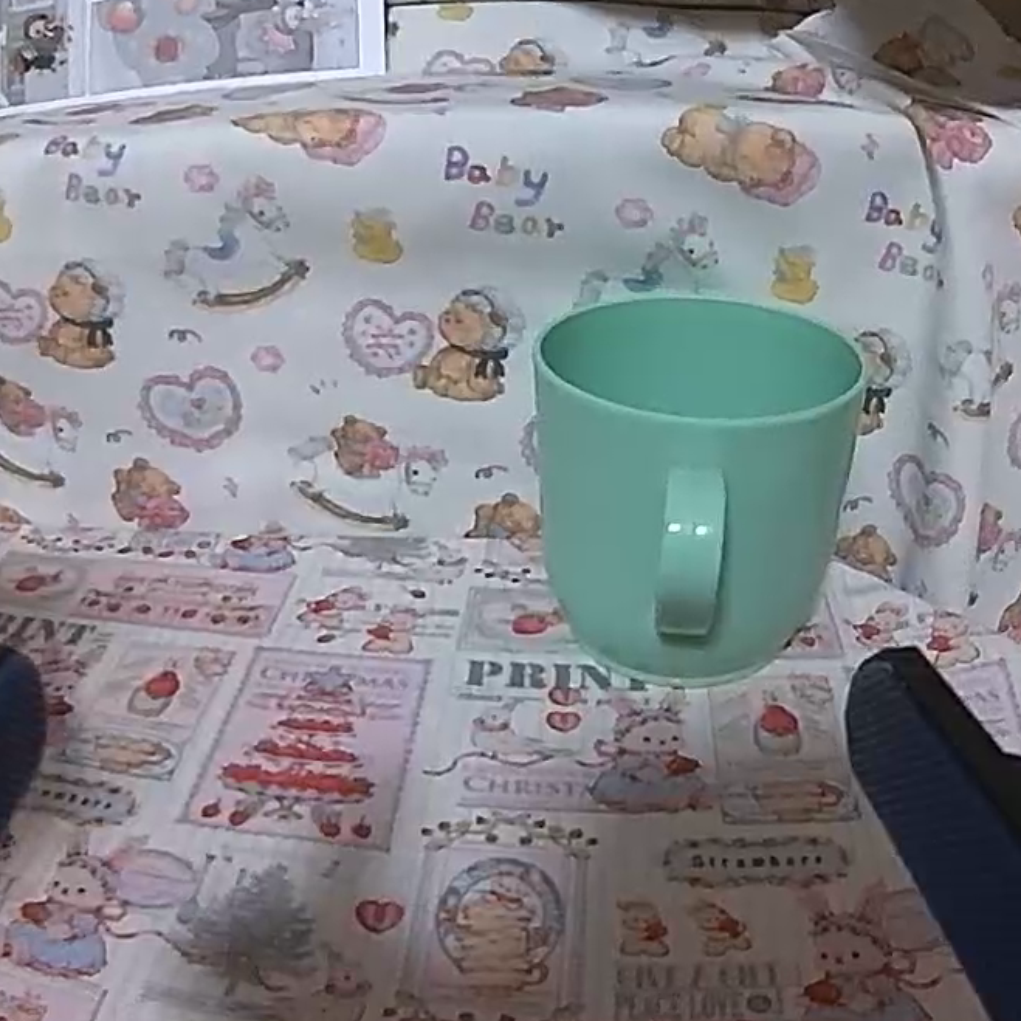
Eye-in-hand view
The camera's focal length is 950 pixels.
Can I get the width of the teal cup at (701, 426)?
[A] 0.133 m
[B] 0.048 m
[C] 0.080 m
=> [C]
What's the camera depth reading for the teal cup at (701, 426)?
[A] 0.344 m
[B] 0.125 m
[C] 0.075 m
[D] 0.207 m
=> [D]
